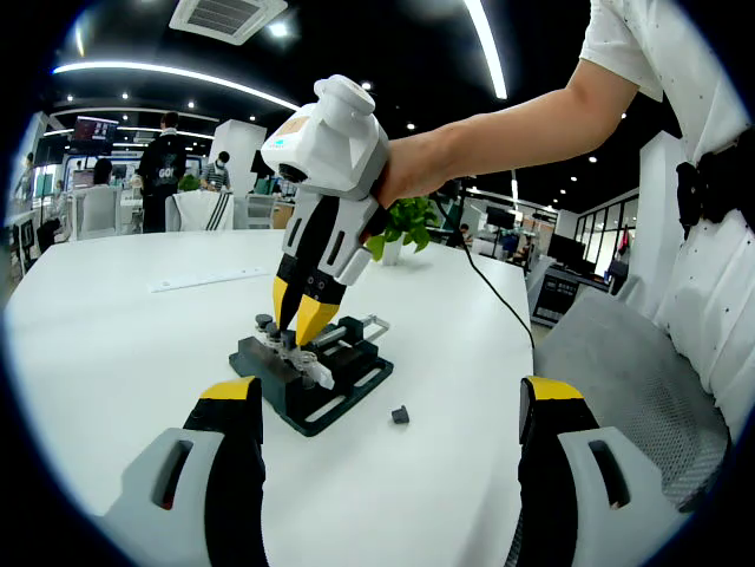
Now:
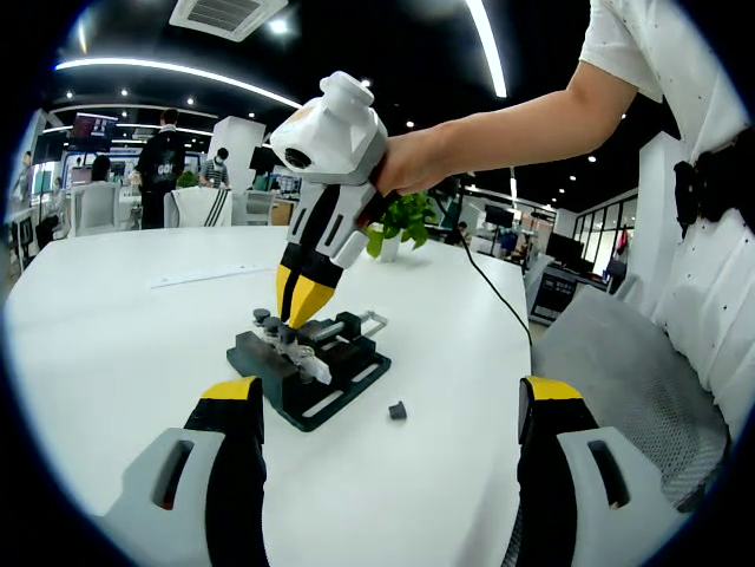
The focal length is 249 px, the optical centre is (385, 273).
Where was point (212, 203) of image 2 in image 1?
[214, 207]
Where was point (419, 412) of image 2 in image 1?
[421, 416]
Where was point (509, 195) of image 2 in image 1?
[510, 196]
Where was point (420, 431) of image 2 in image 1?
[422, 434]
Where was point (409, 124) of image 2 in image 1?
[410, 127]
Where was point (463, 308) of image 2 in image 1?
[465, 311]
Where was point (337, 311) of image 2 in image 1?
[340, 316]
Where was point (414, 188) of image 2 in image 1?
[416, 194]
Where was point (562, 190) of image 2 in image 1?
[563, 191]
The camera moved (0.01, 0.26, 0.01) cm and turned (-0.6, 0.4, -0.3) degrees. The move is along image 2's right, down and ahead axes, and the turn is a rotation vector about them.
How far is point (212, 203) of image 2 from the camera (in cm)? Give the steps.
Same point in image 1: (214, 207)
Lens distortion: too large to triangulate
Depth by eye ≈ 91.9 cm
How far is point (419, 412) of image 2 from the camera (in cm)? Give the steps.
Same point in image 1: (421, 416)
Lens distortion: too large to triangulate
Depth by eye ≈ 22.3 cm
